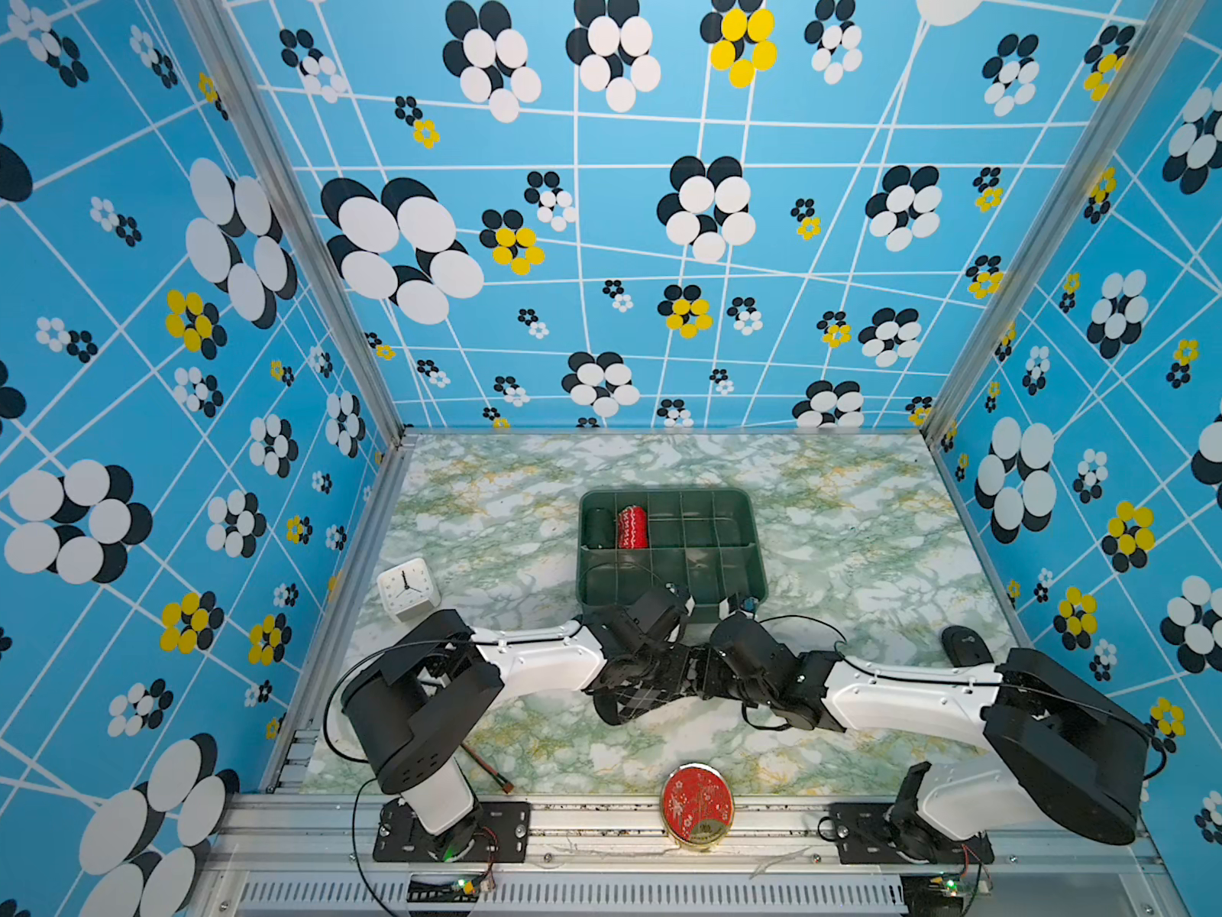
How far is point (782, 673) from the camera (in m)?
0.677
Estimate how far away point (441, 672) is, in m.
0.509
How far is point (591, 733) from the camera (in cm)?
83.7
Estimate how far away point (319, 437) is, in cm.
99.1
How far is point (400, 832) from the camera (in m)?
0.750
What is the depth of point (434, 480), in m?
1.146
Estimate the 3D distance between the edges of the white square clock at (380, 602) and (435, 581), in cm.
9.7
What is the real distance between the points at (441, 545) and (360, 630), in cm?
19.5
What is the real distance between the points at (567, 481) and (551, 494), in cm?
4.6
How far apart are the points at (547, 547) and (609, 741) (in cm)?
36.0
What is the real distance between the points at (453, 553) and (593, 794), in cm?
48.0
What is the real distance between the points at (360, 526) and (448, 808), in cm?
68.0
